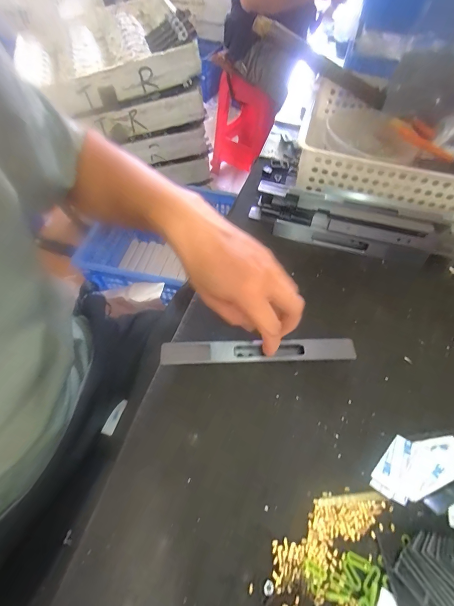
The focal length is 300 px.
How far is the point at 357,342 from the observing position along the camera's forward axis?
35.5cm

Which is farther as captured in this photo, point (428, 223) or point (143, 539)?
point (428, 223)

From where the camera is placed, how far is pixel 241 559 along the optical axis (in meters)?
0.249

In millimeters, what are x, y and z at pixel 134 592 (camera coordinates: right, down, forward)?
(-71, 224, 236)

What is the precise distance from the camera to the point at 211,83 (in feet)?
5.520

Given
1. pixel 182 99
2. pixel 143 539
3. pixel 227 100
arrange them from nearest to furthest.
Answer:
pixel 143 539 < pixel 182 99 < pixel 227 100

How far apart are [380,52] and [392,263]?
1.214ft

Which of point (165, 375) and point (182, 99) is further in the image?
point (182, 99)

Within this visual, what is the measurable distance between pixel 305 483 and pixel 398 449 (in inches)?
3.80

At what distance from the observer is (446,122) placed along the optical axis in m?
0.468

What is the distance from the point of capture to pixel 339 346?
336 millimetres

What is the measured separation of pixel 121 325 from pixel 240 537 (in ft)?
1.199

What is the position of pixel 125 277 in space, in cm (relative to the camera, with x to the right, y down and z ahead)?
(-23.4, -5.8, 70.2)

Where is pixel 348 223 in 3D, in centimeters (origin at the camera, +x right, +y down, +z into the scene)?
(16.2, -10.5, 40.5)

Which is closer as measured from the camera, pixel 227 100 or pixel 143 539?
pixel 143 539

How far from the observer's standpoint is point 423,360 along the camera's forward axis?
34.8cm

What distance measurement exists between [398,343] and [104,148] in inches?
16.16

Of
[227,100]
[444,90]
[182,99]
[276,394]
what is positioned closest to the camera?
[276,394]

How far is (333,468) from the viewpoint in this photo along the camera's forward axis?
28.8 cm

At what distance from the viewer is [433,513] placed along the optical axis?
10.39 inches

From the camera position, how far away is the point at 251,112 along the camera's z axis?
1.198 m

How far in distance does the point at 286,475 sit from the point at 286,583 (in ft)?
0.247
